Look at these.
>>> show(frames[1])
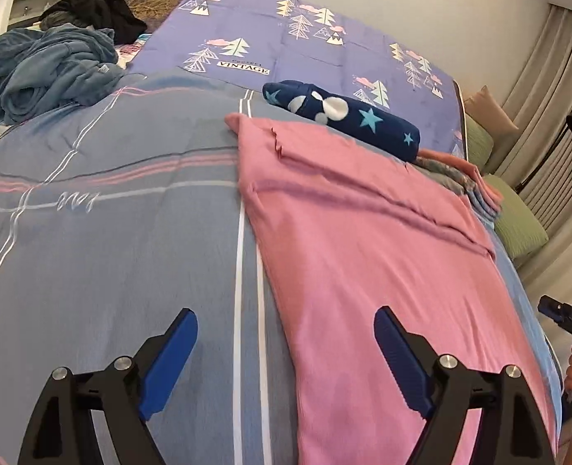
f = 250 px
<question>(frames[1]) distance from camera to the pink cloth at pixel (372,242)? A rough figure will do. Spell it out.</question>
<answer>Twenty-one centimetres</answer>
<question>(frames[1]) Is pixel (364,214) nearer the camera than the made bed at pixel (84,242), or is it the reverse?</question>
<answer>The made bed at pixel (84,242)</answer>
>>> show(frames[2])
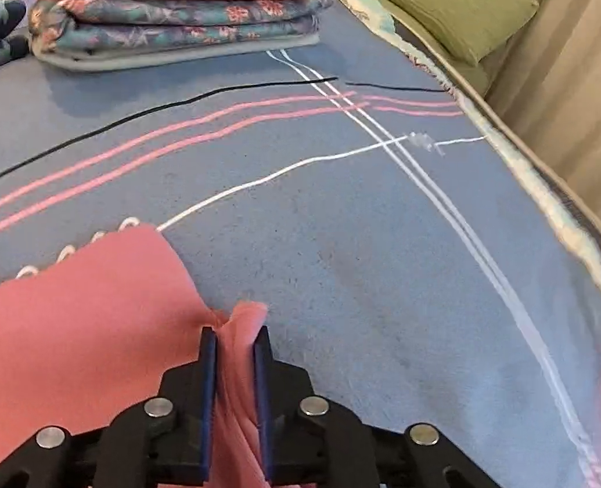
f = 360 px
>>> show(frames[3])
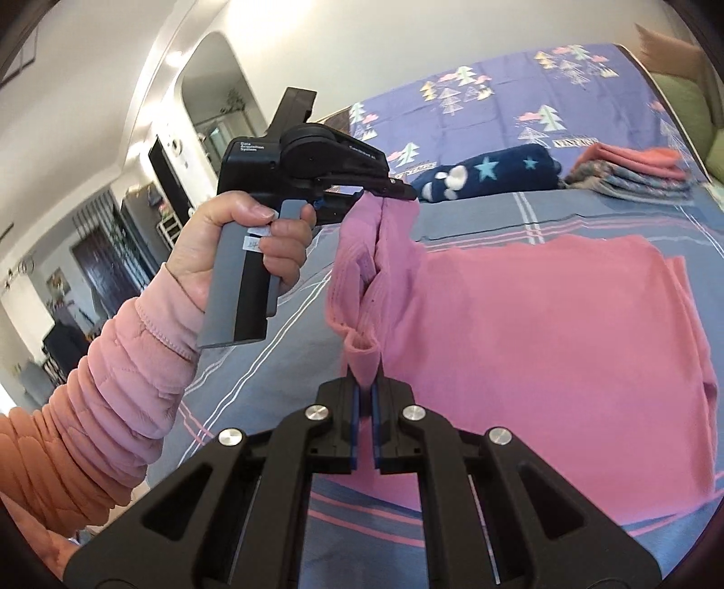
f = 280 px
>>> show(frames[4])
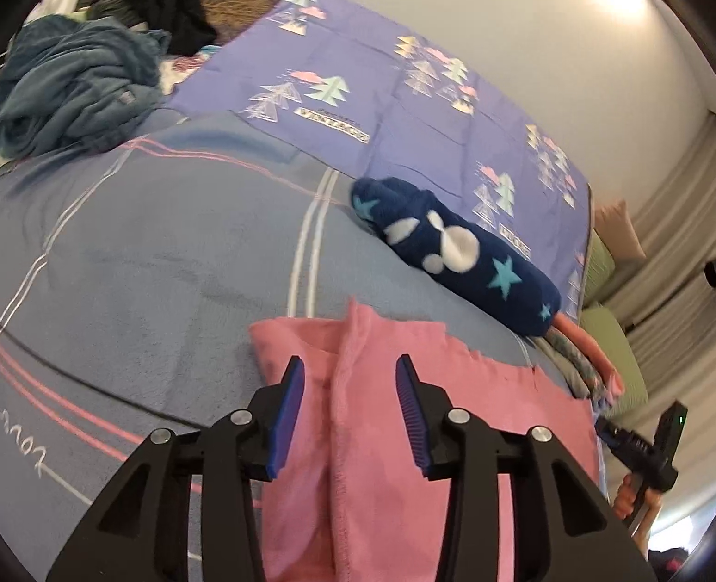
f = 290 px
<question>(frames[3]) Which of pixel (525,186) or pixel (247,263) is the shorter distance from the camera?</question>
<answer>Pixel (247,263)</answer>
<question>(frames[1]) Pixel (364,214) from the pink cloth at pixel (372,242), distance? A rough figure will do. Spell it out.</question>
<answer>Four centimetres</answer>
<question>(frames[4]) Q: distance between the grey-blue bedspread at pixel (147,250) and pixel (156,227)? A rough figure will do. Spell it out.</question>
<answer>Three centimetres</answer>
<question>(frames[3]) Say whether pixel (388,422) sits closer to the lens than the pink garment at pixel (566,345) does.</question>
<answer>Yes</answer>
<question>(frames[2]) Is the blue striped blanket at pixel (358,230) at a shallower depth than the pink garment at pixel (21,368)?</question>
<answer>No</answer>
